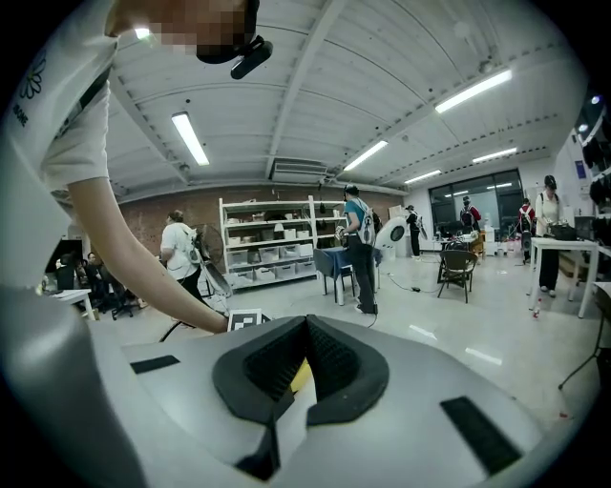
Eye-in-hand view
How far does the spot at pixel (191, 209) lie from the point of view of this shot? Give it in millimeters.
2779 millimeters
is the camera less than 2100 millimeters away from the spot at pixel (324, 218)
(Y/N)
N
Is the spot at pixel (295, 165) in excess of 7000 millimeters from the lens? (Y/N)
N
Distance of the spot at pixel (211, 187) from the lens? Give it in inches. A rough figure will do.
115 inches
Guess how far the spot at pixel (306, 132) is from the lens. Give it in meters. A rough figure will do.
2.15 meters
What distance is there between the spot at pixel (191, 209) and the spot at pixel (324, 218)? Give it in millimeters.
3133 millimeters
